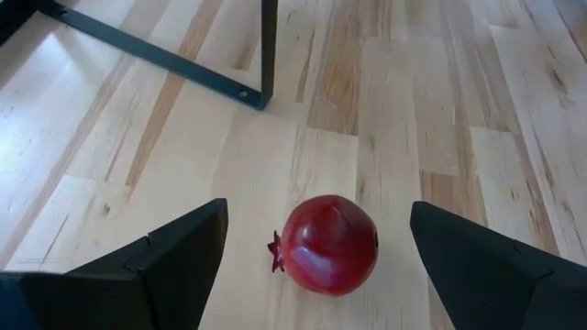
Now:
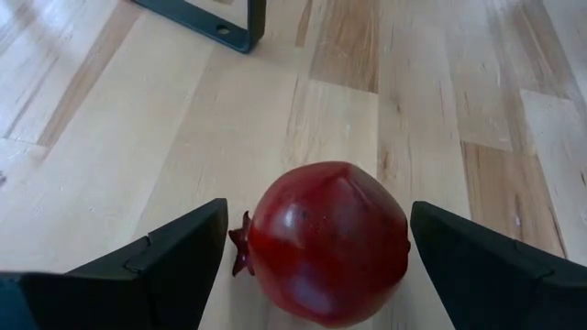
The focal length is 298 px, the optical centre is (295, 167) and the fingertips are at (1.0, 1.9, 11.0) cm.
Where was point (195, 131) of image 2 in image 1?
[227, 173]
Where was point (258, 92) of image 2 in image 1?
[270, 140]
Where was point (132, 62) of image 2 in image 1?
[181, 122]
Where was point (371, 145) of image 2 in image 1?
[351, 176]
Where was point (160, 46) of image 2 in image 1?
[199, 108]
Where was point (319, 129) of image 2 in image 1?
[314, 166]
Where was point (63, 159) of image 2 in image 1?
[143, 194]
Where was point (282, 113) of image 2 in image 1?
[287, 155]
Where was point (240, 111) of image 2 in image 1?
[258, 156]
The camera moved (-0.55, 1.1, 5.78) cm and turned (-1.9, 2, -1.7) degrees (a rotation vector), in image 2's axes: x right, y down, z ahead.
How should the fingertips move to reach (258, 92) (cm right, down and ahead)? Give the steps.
In image 1: (270, 140)
Lens distortion: small
Without the rotation = (270, 140) rotated by (1.9, -2, 1.7) degrees = (260, 129)
Shift in y = 129 - 92 = 37 px
Pixels from centre = 129 - 167 = -38 px
Depth = (focal length * move down - pixels from centre * move ahead) / shift = (298 * 1.1 - (-38) * 5.78) / 37 = (327.8 - (-219.64)) / 37 = 547.44 / 37 = 14.8 cm
Right of the camera = (x - centre x) * depth / focal length = (258 - 295) * 14.8 / 298 = -1.8 cm
Down from the camera = (y - centre y) * depth / focal length = (92 - 167) * 14.8 / 298 = -3.7 cm
Offset = (right, down, depth) - fingertips = (-1.8, -3.7, 14.8) - (1.0, 1.9, 11.0) = (-2.8, -5.6, 3.8) cm
Between the fingers? no
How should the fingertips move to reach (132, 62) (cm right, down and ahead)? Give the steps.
In image 1: (181, 122)
Lens distortion: small
Without the rotation = (181, 122) rotated by (1.9, -2, 1.7) degrees = (170, 108)
Shift in y = 108 - 62 = 46 px
Pixels from centre = 108 - 167 = -59 px
Depth = (focal length * move down - pixels from centre * move ahead) / shift = (298 * 1.1 - (-59) * 5.78) / 46 = (327.8 - (-341.02)) / 46 = 668.82 / 46 = 14.5 cm
Right of the camera = (x - centre x) * depth / focal length = (132 - 295) * 14.5 / 298 = -7.9 cm
Down from the camera = (y - centre y) * depth / focal length = (62 - 167) * 14.5 / 298 = -5.1 cm
Offset = (right, down, depth) - fingertips = (-7.9, -5.1, 14.5) - (1.0, 1.9, 11.0) = (-8.9, -7.0, 3.5) cm
Between the fingers? no
